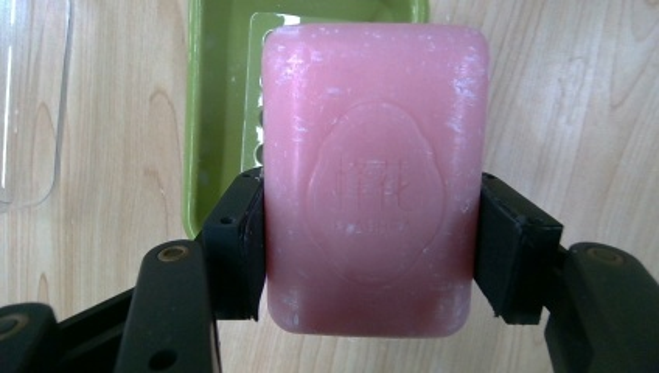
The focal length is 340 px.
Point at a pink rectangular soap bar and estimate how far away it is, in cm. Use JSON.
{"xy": [376, 87], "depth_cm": 6.6}
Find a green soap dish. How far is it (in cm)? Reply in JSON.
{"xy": [232, 24], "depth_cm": 14.9}
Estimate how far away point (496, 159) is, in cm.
16.8
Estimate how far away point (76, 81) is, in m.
0.178
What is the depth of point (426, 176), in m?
0.069
